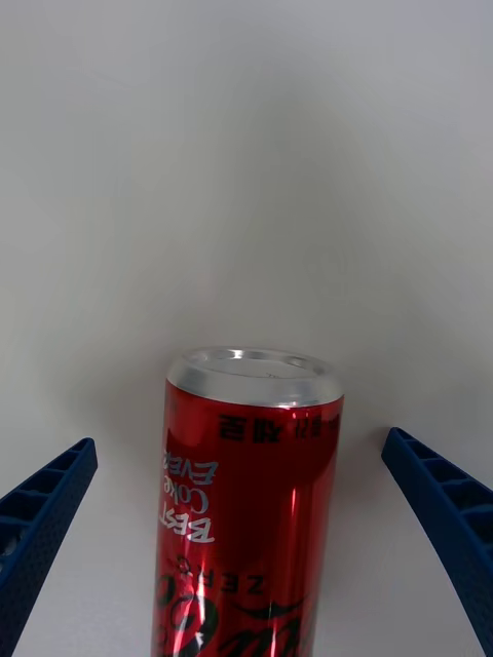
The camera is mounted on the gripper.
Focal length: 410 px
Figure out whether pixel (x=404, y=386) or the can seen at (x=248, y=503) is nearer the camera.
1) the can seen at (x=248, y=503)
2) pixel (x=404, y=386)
1
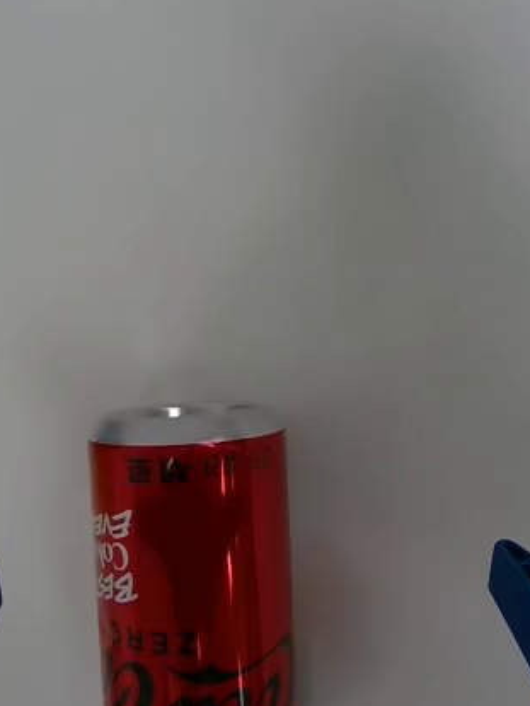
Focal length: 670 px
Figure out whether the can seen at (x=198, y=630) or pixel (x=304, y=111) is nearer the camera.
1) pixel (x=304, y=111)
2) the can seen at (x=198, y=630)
2
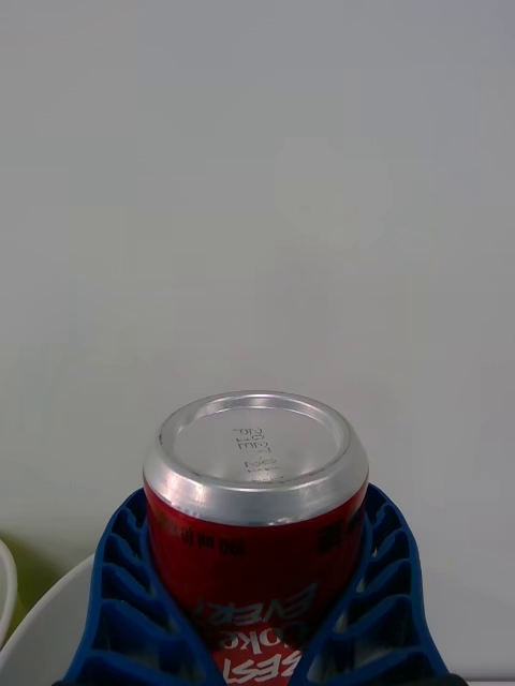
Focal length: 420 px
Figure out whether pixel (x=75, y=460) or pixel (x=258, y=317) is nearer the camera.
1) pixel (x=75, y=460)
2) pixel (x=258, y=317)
2
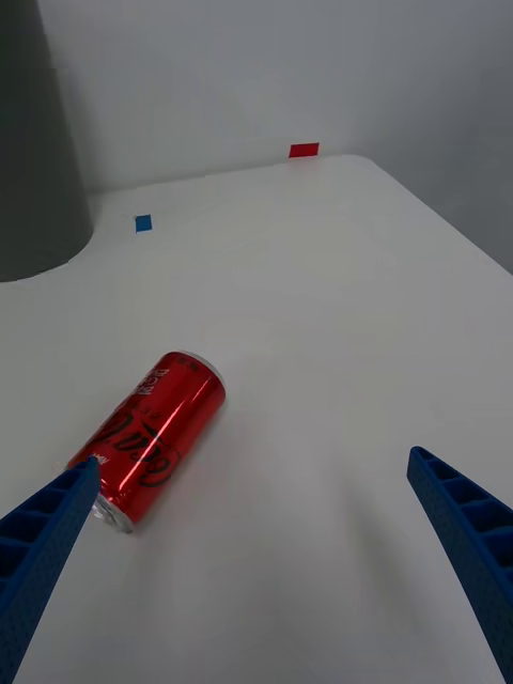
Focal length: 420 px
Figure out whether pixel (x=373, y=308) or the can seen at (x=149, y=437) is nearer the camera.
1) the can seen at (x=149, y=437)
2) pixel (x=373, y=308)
1
